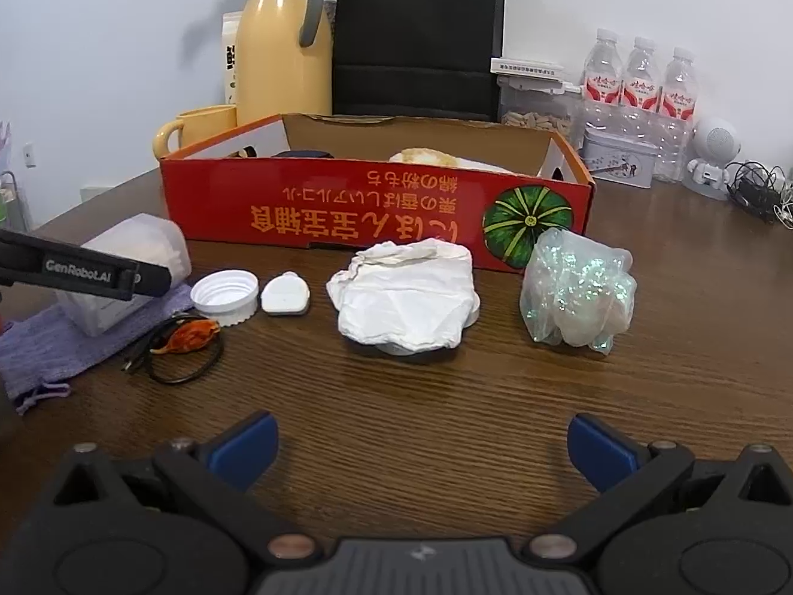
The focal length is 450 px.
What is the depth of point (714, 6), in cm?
47.7
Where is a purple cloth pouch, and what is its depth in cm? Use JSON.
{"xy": [53, 340], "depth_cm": 19.8}
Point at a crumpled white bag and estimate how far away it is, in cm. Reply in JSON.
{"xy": [406, 298], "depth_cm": 23.1}
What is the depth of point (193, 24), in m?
0.724
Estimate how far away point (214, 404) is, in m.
0.185
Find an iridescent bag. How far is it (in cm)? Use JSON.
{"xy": [577, 293], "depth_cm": 20.3}
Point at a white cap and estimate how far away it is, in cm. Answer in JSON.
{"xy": [225, 296], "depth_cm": 23.5}
